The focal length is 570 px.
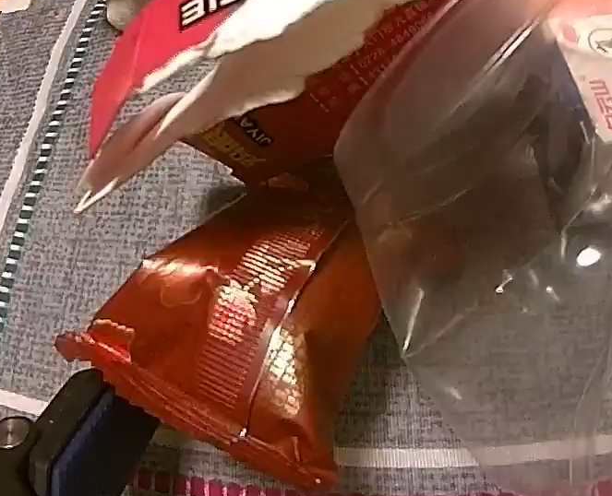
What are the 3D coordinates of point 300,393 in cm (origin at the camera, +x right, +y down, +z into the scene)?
(-0.1, 2.0, 7.7)

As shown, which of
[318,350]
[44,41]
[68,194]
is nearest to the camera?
[318,350]

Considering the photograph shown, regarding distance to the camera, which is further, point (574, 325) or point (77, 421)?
point (574, 325)

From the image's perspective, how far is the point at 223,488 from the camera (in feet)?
0.355

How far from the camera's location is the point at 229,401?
0.077 metres

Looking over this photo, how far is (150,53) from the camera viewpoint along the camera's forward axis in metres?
0.069

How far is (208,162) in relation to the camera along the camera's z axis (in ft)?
0.467

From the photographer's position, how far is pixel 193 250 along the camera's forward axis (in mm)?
89

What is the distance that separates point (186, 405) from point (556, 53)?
91 mm

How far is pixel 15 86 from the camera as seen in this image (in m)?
0.171

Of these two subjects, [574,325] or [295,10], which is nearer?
[295,10]

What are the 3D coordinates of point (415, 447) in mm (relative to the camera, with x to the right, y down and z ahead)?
(20, 39, 105)

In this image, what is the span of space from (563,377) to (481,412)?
0.018 m

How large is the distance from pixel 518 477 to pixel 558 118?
0.070 metres

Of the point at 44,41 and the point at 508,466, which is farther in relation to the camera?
the point at 44,41

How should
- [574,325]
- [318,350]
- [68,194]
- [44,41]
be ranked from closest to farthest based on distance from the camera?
[318,350], [574,325], [68,194], [44,41]

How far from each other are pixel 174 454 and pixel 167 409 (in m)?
0.040

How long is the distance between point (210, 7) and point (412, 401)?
0.264ft

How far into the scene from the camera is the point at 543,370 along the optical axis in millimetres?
105

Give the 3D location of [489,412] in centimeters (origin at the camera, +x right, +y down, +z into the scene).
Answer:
(3.4, 3.3, 10.5)

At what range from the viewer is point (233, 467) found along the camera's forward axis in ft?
0.360

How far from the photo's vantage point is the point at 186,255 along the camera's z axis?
88 millimetres
